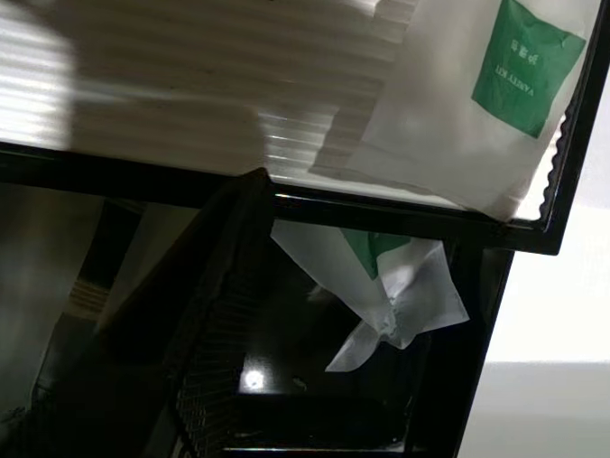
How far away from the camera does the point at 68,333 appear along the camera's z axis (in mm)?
212

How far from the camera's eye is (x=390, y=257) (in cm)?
20.1

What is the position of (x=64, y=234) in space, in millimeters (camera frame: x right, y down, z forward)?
(-74, 2, 199)

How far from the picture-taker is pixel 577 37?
160 millimetres

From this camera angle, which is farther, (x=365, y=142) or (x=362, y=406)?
(x=362, y=406)

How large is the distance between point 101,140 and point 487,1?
10.8 centimetres

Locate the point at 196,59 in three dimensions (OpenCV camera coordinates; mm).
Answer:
(-27, -43, 155)

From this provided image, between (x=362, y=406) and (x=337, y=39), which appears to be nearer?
(x=337, y=39)

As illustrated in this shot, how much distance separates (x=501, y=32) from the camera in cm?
15.4

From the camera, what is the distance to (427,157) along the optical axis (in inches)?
6.42

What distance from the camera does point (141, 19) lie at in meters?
0.151

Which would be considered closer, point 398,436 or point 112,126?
point 112,126

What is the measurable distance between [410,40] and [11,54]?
0.323 feet

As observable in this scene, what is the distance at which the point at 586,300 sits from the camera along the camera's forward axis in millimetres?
408

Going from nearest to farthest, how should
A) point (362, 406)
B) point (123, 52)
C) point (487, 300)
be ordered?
point (123, 52) < point (487, 300) < point (362, 406)

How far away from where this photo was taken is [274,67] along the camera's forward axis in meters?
0.157

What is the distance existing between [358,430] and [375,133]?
0.145 m

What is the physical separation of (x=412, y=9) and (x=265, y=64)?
0.043 metres

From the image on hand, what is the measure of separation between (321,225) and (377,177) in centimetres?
2.8

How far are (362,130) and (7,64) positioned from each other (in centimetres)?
8.8

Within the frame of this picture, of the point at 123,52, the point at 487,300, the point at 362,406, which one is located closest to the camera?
the point at 123,52

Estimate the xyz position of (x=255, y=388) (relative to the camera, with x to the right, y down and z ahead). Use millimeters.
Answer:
(-19, 65, 246)

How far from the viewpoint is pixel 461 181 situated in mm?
167
